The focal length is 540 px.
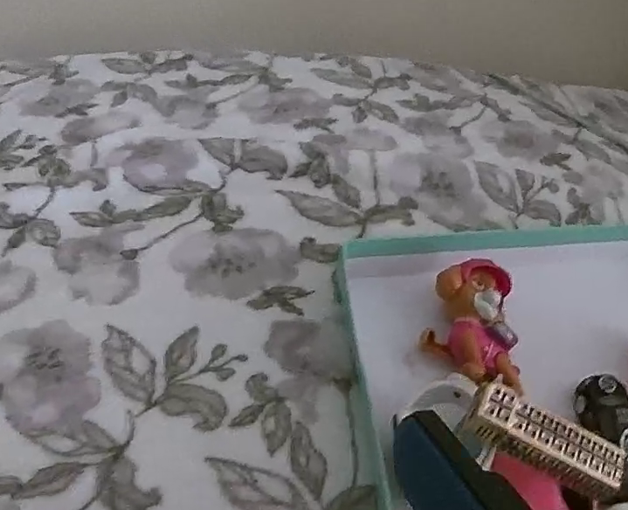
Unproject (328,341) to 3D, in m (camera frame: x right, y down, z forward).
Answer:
(0.009, 0.047, 0.294)

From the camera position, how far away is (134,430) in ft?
0.80

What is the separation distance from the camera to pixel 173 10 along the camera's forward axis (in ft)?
1.67

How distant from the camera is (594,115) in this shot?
0.50m

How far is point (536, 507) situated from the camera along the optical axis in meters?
0.20

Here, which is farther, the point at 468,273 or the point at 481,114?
the point at 481,114

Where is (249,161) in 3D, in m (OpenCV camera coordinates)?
(-0.045, -0.067, 0.381)

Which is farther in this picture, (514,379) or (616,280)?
(616,280)

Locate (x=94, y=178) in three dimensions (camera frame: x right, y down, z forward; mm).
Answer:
(-151, -55, 350)

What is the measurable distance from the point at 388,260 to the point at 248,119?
188 millimetres

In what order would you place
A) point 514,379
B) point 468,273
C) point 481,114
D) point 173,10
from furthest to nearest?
point 173,10 > point 481,114 > point 468,273 > point 514,379

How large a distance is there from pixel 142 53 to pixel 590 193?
0.45 meters

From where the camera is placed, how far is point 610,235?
34.2cm

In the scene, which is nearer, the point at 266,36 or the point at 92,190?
the point at 92,190

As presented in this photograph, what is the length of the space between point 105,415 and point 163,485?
50mm

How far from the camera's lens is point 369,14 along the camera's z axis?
1.729 feet

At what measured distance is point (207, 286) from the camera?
1.022ft

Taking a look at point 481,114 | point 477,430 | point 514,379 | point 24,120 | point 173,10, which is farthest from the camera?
point 173,10

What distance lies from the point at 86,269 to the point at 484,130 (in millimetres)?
348

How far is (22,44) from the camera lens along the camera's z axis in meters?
0.51

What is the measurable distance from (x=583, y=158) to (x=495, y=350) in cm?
26.4

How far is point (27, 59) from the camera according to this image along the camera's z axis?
1.658 ft

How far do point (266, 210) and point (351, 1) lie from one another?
292mm
